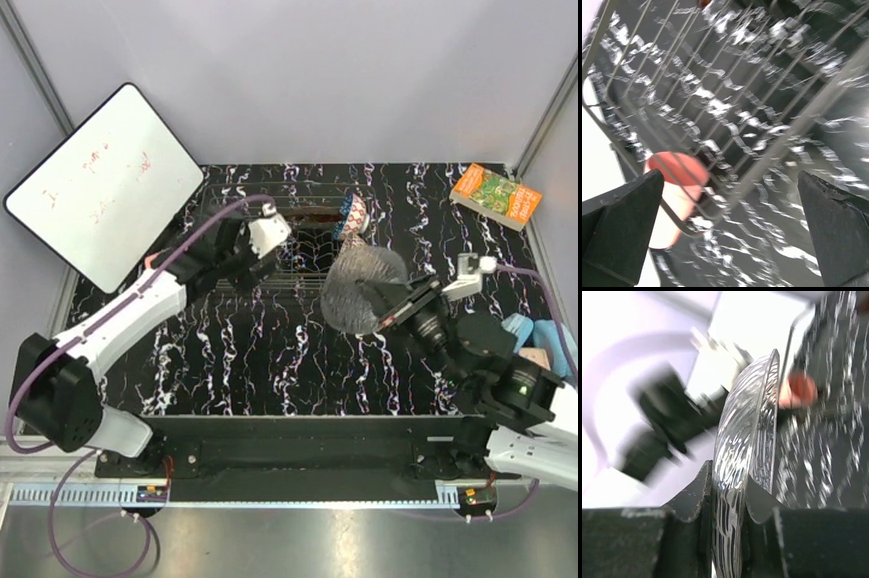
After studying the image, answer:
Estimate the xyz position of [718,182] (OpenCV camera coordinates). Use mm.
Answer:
(-10, 59, 354)

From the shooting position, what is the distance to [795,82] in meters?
0.293

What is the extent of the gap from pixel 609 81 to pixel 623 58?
5.4 centimetres

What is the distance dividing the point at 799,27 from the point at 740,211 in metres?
0.261

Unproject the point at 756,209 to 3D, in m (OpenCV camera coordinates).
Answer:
(0.045, 0.095, 0.330)

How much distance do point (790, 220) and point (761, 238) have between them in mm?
52

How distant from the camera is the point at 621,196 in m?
0.098

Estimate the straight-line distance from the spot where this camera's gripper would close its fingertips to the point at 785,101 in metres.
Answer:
0.185

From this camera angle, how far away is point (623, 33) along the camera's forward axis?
41.9cm

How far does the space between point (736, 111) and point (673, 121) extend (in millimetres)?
112

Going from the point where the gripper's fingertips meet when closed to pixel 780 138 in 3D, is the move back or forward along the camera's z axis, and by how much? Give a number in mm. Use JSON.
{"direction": "forward", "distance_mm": 159}

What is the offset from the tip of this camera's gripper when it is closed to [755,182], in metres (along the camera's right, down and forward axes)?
(0.038, 0.034, 0.179)

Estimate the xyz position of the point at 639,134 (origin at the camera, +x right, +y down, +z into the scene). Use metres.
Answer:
(-0.153, -0.015, 0.419)

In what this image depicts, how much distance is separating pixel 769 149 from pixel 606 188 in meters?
0.282

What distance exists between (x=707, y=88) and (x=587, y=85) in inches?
9.26

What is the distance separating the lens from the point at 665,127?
1.283 feet

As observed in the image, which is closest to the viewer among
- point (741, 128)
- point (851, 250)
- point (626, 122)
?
point (851, 250)

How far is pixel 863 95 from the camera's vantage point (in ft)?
0.855

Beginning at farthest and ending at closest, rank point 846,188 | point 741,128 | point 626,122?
point 626,122
point 741,128
point 846,188

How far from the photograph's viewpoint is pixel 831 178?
11.12 inches

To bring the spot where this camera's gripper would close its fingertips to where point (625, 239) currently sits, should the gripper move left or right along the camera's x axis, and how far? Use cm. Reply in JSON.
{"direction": "left", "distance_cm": 4.6}

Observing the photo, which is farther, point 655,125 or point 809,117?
point 655,125

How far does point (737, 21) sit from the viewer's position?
32.2 cm

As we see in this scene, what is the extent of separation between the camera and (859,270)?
78mm

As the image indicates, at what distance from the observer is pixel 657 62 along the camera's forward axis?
1.275ft

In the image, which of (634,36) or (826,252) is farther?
(634,36)

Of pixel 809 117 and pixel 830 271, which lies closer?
pixel 830 271
